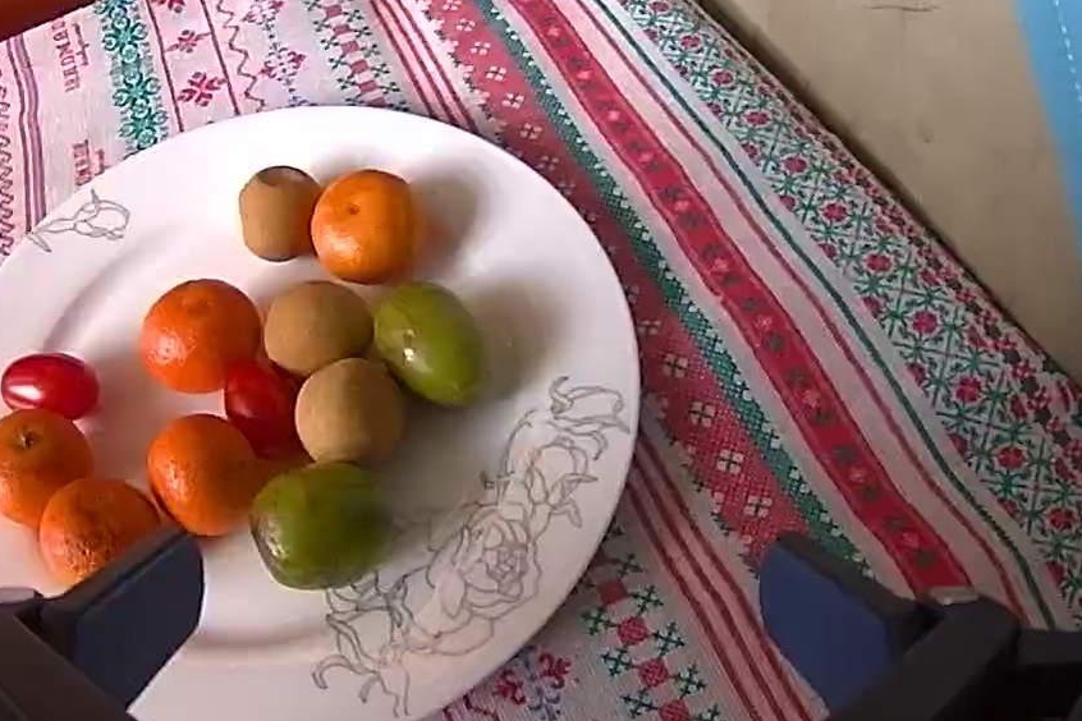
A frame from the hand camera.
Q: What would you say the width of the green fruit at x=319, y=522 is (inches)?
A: It measures about 1.2 in.
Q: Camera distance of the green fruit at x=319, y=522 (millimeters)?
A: Looks like 205 mm.
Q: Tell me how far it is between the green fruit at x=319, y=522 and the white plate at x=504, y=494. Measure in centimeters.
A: Estimated: 4.7 cm.
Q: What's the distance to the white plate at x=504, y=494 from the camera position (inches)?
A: It's 9.0 in away.
